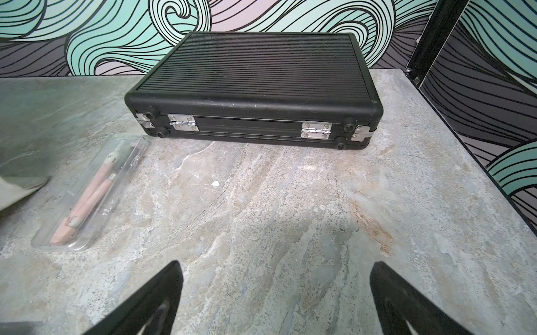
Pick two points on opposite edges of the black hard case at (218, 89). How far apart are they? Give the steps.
True size ≈ 30.0 cm
Edge pixels: (130, 89), (376, 91)
Size in the image = √((376 - 130)² + (91 - 89)²) = 246 px
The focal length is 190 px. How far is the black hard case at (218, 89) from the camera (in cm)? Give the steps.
Distance from the camera = focal length × true size / size in the image = 190 × 30.0 / 246 = 23.2 cm
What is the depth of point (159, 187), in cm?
21.9
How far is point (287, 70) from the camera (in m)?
0.256
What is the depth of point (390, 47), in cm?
38.5
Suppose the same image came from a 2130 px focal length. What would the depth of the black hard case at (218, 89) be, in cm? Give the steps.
Distance from the camera = focal length × true size / size in the image = 2130 × 30.0 / 246 = 259.8 cm
